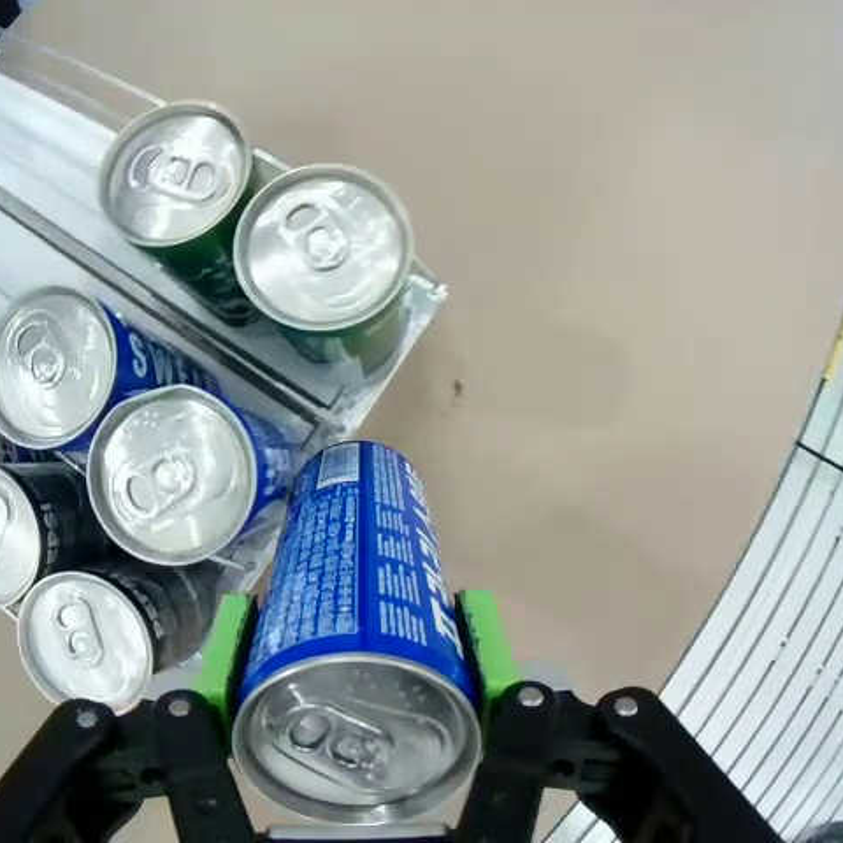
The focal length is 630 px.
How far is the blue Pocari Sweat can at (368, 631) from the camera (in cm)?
12.8
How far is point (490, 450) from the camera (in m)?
0.315
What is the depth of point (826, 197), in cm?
32.0
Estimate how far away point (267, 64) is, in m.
0.333
